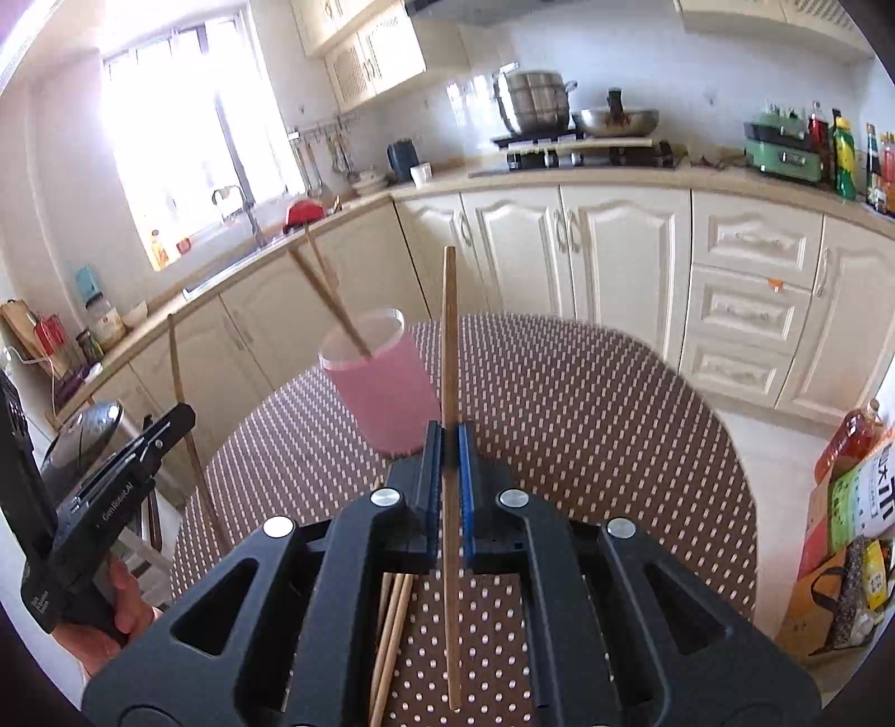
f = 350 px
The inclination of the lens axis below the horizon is 36°.
